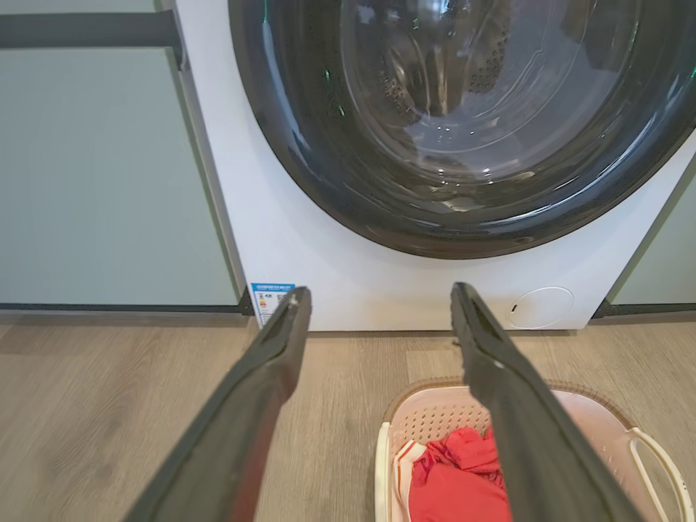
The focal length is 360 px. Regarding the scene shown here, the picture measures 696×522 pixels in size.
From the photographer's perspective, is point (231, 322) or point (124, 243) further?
point (231, 322)

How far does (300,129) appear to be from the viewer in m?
0.377

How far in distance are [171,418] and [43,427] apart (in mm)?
189

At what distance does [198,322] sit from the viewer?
27.86 inches

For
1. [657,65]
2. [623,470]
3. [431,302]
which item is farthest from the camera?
[431,302]

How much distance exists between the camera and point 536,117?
1.262ft

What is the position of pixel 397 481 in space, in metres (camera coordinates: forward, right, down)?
(0.418, 0.059, 0.260)

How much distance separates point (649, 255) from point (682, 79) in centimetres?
31.6

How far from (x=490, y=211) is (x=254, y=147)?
0.949 ft

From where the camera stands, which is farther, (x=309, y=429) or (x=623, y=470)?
(x=309, y=429)

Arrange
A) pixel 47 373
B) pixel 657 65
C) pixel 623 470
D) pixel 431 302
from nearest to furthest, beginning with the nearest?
1. pixel 657 65
2. pixel 623 470
3. pixel 431 302
4. pixel 47 373

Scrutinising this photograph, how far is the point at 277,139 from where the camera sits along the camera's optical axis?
37.6cm

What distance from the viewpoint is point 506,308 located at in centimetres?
58.4

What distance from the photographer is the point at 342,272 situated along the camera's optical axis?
21.21 inches

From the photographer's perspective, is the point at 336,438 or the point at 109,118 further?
the point at 336,438

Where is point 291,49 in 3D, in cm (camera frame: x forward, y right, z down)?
(33.1, -5.2, -19.7)

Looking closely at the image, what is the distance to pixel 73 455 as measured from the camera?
53.5cm

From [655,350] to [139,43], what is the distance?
0.924m

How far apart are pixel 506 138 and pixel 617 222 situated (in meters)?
0.218

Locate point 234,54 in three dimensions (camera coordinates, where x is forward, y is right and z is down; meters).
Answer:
(0.342, -0.107, -0.196)

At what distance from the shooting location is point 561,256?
1.635 ft

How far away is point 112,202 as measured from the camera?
1.584 feet

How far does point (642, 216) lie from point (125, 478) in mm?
799
